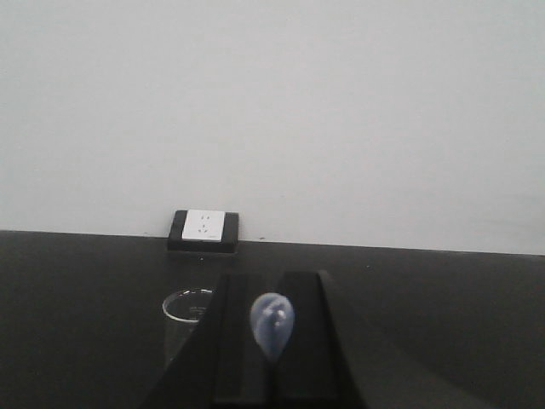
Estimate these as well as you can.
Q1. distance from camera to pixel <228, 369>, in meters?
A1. 0.081 m

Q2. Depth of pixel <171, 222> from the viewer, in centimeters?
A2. 97.6 cm

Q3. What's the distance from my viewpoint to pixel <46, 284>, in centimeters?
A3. 71.1 cm

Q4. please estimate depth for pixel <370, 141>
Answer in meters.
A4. 0.929 m

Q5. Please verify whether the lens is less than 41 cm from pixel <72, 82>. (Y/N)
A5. N

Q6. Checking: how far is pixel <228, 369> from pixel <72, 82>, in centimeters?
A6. 96.1 cm

